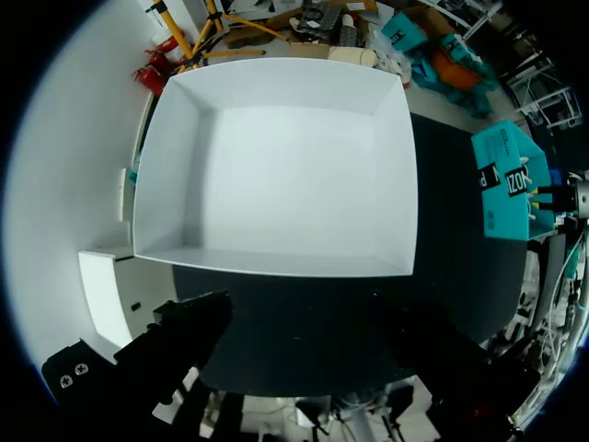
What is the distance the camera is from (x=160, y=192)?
25.7cm

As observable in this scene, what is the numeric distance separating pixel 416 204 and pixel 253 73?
12.13 inches

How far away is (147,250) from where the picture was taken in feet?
0.750

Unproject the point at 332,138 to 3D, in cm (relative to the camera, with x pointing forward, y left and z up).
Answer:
(34.2, -6.2, 16.7)

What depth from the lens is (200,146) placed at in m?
0.338

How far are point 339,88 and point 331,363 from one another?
0.546m

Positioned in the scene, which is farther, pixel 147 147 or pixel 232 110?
pixel 232 110

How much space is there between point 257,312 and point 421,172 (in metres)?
0.443

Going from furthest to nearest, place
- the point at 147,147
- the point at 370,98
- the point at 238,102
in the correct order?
the point at 238,102, the point at 370,98, the point at 147,147

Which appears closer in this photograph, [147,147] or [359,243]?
[147,147]

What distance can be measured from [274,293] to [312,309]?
0.079 metres

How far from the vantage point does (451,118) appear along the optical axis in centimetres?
107.7

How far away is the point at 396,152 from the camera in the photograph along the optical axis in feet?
0.823

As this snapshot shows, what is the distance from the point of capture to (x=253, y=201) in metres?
0.343

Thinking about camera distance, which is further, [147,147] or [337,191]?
[337,191]

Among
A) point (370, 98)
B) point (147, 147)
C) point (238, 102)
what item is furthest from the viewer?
point (238, 102)

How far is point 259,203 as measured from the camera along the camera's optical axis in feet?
1.125

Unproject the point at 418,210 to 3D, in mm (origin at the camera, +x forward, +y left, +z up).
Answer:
(348, -244, 33)

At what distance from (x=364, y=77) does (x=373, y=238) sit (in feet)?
0.933

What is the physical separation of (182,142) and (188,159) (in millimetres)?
42

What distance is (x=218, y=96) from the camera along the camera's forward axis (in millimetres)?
289

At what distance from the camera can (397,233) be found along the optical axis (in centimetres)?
25.1

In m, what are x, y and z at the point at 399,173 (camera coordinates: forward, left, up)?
(0.244, -0.142, 0.075)
